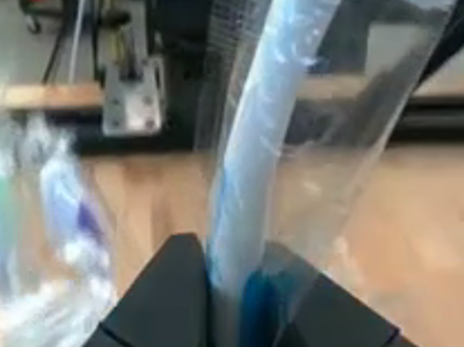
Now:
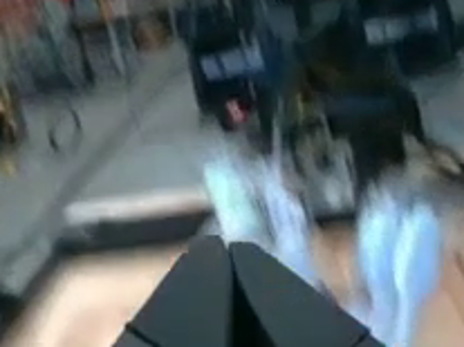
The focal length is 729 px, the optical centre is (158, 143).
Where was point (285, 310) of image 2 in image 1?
on the gripper
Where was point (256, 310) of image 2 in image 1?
on the gripper
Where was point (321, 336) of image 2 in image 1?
on the gripper
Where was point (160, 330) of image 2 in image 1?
on the gripper
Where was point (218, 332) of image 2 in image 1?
on the gripper
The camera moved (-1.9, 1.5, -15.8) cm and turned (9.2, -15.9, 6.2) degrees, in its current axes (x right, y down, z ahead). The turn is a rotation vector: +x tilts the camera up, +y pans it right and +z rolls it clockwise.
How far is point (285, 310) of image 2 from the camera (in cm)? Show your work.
Match in image 1: it moves with the camera, so can't triangulate
Estimated depth ~ 8.2 cm
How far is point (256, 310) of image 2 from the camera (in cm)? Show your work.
Match in image 1: it moves with the camera, so can't triangulate
Estimated depth ~ 8.3 cm
